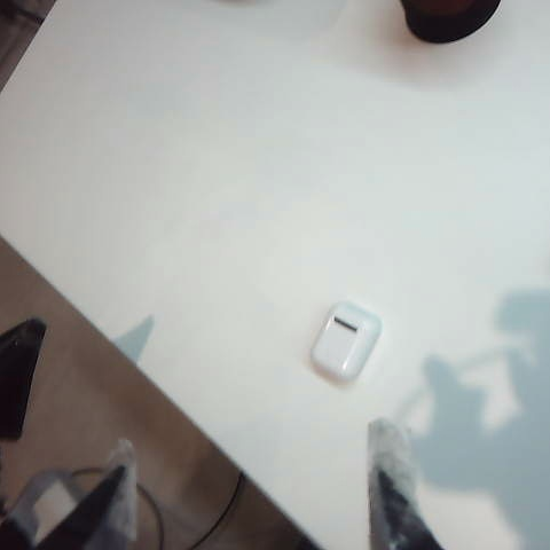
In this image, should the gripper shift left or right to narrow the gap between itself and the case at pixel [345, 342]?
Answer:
right
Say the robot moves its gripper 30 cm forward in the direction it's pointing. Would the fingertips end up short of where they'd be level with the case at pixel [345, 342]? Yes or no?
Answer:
no
